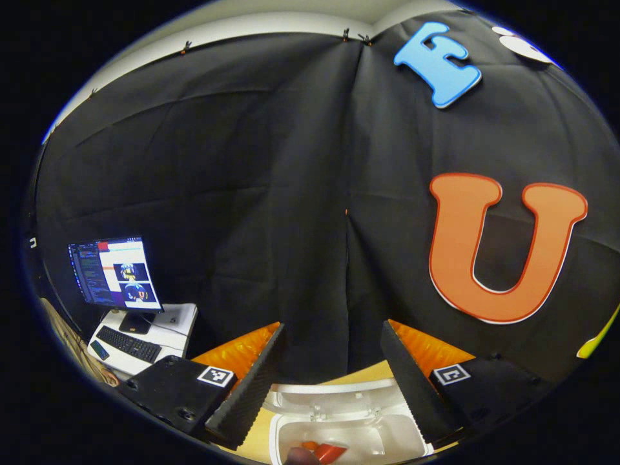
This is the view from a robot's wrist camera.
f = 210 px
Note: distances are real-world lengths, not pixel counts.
Q1. The spot at pixel 225,136 and the spot at pixel 498,217: distance? A rough figure will do.
A1. about 71 centimeters

Q2. what is distance of the spot at pixel 192,283 to the camera
A rough figure will do.
A2. about 68 centimeters

Q3. What's the camera's distance to the spot at pixel 225,136? A rough figure will do.
A3. about 54 centimeters

Q4. What's the spatial distance between the spot at pixel 420,337 and the spot at pixel 497,328? A rough figure will do.
A4. about 30 centimeters

Q5. Is the spot at pixel 320,215 less than 40 centimeters from the camera?
A5. no

Q6. In three-dimensional space, how far apart are the spot at pixel 320,215 and the spot at pixel 494,134? A rough figure will do.
A6. about 52 centimeters

Q7. Checking: how far is the spot at pixel 420,337 from my camera right now? A rough figure will do.
A7. about 9 centimeters

Q8. The spot at pixel 497,328 is how far from the camera? A rough figure will do.
A8. about 21 centimeters

